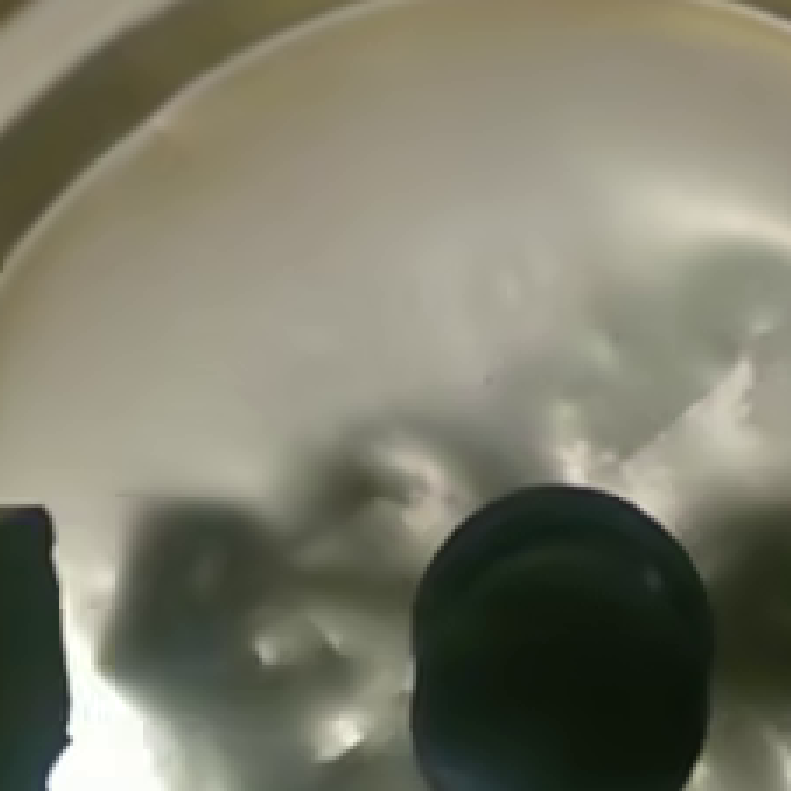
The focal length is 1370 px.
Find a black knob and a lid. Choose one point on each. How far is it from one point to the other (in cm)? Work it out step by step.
Black knob: pixel (561, 666), depth ≈ 10.5 cm
Lid: pixel (600, 218), depth ≈ 13.8 cm
Gap across the image ≈ 3.4 cm
Depth gap = 13.8 - 10.5 = 3.3 cm
Distance = sqrt(gap across the image^2 + depth gap^2) = sqrt(3.4^2 + 3.3^2) = 4.7 cm
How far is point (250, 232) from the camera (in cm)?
13.8
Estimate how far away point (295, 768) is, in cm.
12.8
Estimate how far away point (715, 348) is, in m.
0.134
